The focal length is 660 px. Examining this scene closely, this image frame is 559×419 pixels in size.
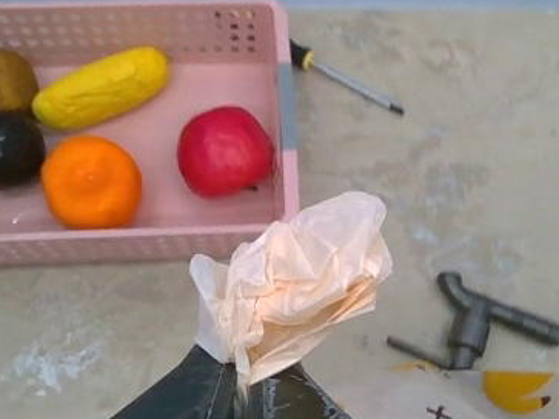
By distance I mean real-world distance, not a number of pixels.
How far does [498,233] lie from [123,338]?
0.328m

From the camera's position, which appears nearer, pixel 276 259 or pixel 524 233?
pixel 276 259

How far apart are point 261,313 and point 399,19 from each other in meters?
0.592

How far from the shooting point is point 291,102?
518mm

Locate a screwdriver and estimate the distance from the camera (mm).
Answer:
(345, 79), 621 mm

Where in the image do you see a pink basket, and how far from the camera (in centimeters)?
(103,245), 50.9 centimeters

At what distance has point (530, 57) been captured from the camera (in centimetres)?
64.4

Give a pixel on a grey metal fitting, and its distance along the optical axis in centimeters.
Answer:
(478, 324), 51.8 centimeters

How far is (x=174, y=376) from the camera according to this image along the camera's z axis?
0.102 m

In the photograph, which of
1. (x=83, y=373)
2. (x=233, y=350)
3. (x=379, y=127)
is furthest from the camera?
(x=379, y=127)

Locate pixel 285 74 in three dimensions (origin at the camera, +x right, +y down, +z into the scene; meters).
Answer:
(0.005, -0.107, 0.528)

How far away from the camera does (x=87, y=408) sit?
1.665 feet

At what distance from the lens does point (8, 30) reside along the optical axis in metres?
0.567

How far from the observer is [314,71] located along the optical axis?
629 mm

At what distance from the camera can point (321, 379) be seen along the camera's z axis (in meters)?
0.522

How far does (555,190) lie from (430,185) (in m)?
0.114

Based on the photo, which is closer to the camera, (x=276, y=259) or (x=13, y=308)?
(x=276, y=259)

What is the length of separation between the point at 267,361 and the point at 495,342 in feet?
1.544

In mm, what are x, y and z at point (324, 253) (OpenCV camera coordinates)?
(8, 8, 114)

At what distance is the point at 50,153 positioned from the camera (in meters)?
0.528
